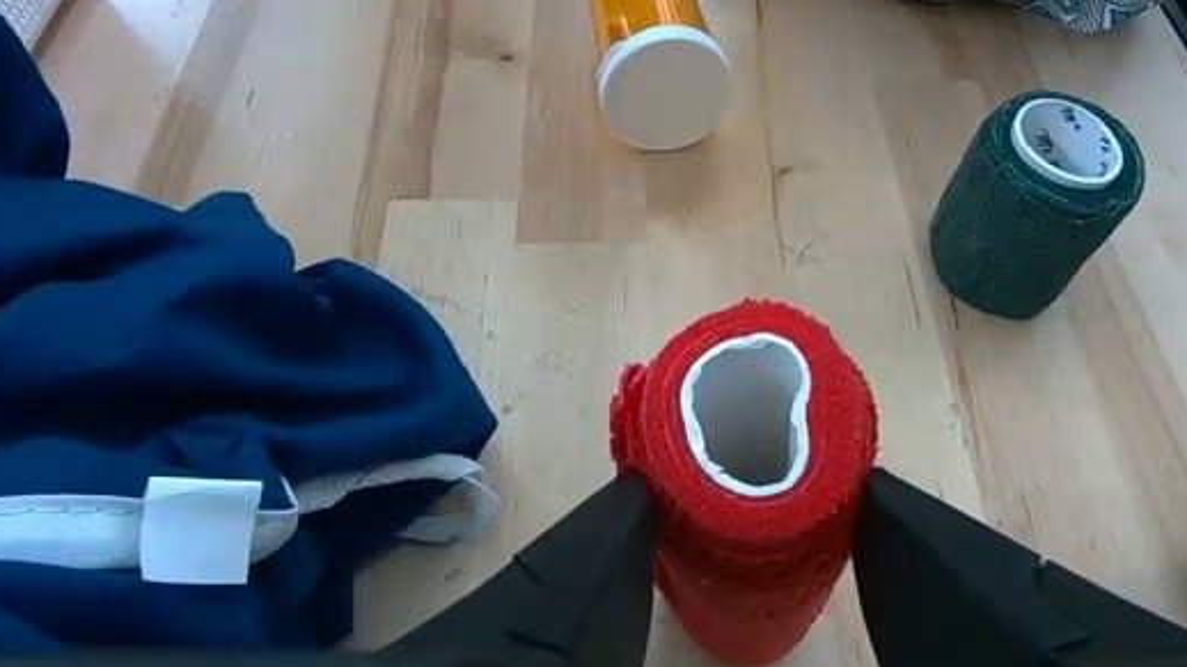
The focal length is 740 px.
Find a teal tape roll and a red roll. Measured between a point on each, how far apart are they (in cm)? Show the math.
Teal tape roll: at (1041, 195), depth ≈ 19.7 cm
Red roll: at (745, 411), depth ≈ 10.8 cm
Gap in the image plane ≈ 10.0 cm
Depth gap = 19.7 − 10.8 = 8.9 cm
Total distance = √(gap in the image plane² + depth gap²) = √(10.0² + 8.9²) = 13.4 cm
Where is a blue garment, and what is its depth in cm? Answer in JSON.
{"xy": [161, 356], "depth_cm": 12.6}
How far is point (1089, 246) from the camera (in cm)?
20.8
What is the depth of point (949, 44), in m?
0.308
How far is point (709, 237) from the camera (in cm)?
25.0
